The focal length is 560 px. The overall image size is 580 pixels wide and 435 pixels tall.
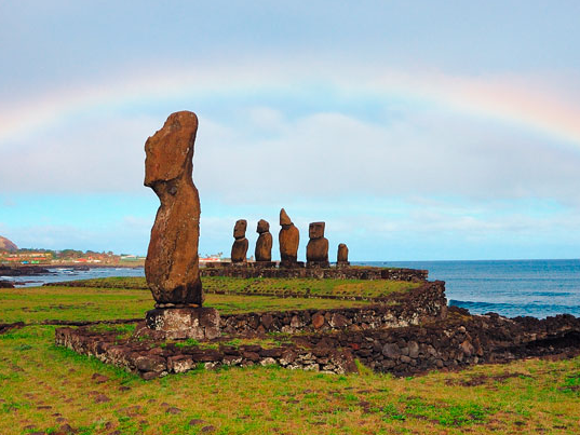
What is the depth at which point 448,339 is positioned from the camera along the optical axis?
27.2 metres

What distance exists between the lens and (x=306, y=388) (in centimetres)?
1160

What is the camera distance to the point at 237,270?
42.8 metres

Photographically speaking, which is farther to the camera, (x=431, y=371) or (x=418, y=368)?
(x=418, y=368)

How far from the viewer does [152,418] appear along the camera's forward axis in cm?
939

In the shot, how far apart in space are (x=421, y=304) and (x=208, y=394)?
72.4 feet

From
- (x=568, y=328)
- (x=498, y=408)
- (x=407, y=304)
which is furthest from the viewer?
(x=568, y=328)

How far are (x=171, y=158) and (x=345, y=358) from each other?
7.12 metres

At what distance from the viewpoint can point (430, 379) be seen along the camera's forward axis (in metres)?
16.0

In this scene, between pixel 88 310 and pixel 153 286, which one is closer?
pixel 153 286

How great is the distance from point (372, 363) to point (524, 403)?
12.1 metres

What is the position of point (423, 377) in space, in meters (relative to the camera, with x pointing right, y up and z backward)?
(3.93, -4.70, -16.71)

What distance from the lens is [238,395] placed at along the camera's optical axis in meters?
10.9

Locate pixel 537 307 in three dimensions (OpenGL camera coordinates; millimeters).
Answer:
(31399, -11407, -72411)

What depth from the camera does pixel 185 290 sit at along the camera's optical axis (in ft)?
50.2

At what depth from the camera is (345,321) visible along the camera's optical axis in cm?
2522

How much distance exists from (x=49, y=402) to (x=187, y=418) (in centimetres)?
346

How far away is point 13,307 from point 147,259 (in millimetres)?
14063

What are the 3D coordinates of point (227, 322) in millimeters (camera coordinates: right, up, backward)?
(-2498, -4180, -22485)

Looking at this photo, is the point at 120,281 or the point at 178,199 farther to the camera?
the point at 120,281

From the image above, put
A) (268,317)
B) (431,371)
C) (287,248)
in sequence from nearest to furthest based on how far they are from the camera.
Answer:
(431,371) < (268,317) < (287,248)

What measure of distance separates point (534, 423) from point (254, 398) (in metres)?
4.88

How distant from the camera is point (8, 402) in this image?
10847 millimetres
